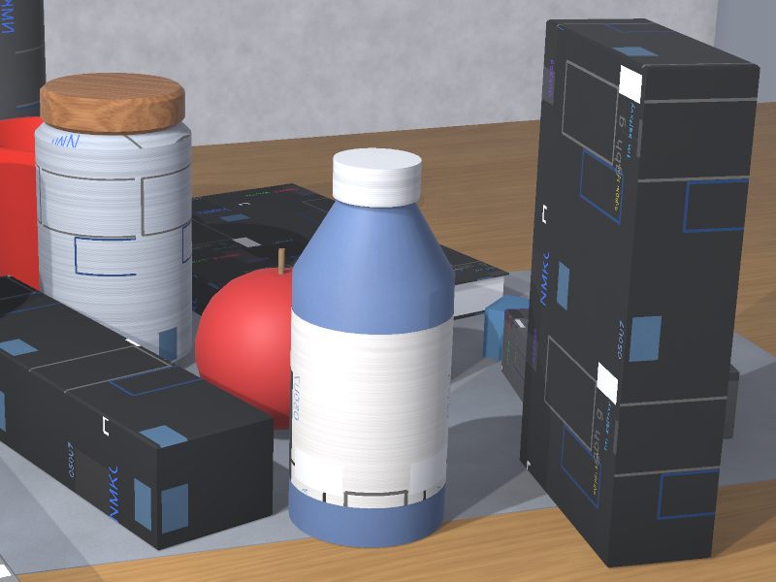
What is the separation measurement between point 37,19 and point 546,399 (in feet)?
1.282

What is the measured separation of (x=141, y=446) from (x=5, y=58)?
0.353 metres

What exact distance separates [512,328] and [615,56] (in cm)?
20.8

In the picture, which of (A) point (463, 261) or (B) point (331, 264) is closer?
(B) point (331, 264)

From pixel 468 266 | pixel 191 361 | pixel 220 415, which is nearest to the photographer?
pixel 220 415

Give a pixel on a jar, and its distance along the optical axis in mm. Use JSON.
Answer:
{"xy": [117, 205], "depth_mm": 709}

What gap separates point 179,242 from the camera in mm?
733

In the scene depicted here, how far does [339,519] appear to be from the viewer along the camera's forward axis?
0.594 meters

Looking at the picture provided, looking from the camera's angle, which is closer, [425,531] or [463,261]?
[425,531]

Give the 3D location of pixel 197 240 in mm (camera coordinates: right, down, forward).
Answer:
(-98, -26, 878)

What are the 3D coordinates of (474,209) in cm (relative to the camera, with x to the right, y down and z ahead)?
(5.2, -4.9, 102.5)

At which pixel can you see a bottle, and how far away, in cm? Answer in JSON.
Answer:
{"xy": [371, 361], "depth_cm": 57.4}

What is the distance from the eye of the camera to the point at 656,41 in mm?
579

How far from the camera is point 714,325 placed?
0.567 meters

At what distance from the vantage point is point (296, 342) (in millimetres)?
590

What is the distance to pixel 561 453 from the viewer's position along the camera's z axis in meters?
0.624

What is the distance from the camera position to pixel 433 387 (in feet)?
1.927

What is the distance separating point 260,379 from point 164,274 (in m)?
0.092

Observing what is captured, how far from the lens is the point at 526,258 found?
932 mm
